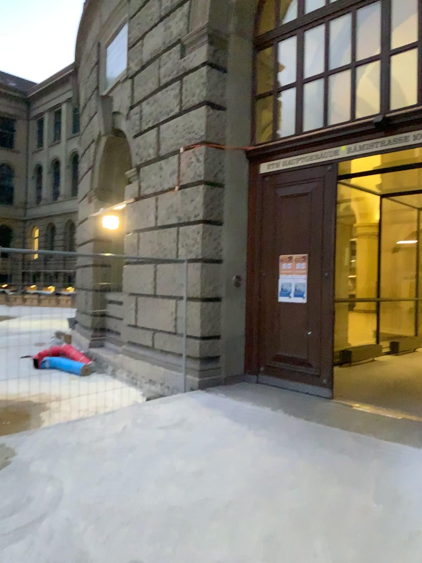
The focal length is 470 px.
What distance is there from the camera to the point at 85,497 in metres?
3.13

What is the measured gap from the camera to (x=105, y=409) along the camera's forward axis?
16.0 ft

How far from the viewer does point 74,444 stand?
3977mm

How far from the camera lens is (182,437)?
13.6ft

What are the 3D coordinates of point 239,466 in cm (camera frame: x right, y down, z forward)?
(23, 147, 360)

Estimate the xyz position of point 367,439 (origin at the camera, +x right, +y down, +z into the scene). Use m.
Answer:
(1.40, 1.46, 4.16)

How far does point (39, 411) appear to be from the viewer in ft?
14.8

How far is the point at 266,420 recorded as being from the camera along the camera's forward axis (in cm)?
455

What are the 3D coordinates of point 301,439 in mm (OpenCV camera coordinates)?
(803, 1452, 4125)

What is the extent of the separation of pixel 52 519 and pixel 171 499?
75 centimetres

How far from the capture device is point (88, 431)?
13.9 ft

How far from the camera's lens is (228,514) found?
2.88 meters

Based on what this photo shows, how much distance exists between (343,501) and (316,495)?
175 mm

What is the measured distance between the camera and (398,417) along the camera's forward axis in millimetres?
4770
